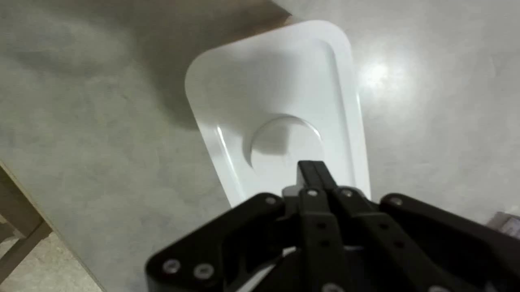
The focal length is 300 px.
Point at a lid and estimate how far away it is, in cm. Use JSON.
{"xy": [264, 89], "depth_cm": 18.2}
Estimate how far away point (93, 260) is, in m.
0.492
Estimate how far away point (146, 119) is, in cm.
37.5
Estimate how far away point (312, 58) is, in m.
0.173
